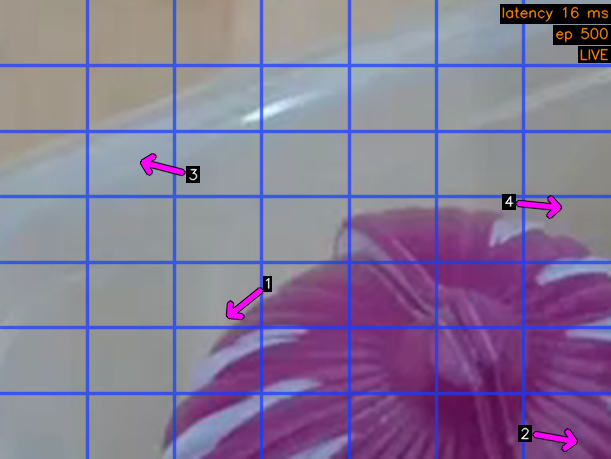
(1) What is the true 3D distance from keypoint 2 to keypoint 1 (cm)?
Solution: 9.7 centimeters
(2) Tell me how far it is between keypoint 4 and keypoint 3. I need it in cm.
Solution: 7.4 centimeters
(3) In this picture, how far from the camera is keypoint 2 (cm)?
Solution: 8.1 centimeters
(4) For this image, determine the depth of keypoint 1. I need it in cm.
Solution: 17.1 centimeters
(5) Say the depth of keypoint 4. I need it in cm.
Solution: 17.8 centimeters
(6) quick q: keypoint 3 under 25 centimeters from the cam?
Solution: yep
